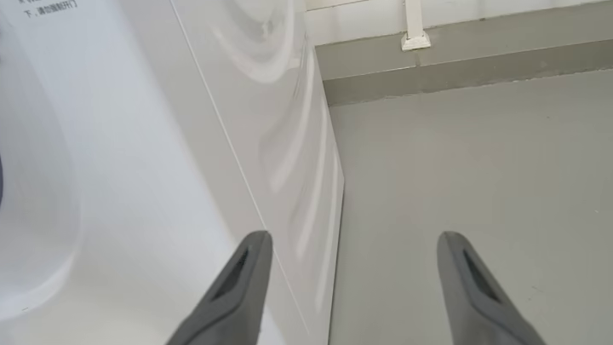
the spot at (495,119) range from camera ... 86.9 cm.
the spot at (152,320) observed depth ... 36.8 cm.
the spot at (46,330) or the spot at (608,97) farther away ... The spot at (608,97).
